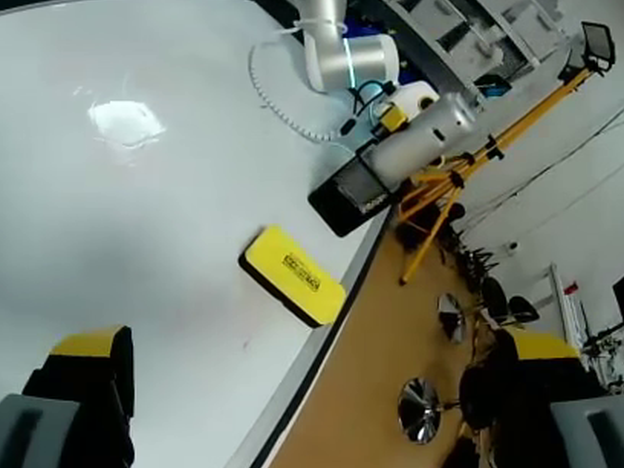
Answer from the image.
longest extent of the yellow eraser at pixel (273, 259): 11.3 cm
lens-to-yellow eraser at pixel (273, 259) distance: 29.9 cm
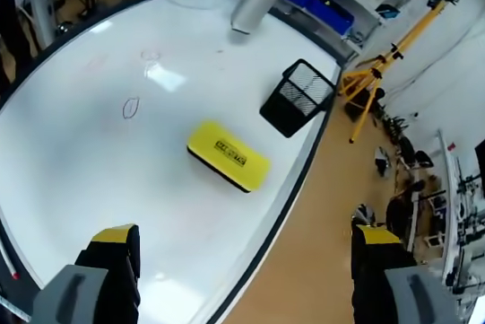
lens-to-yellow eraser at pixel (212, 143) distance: 24.3 cm
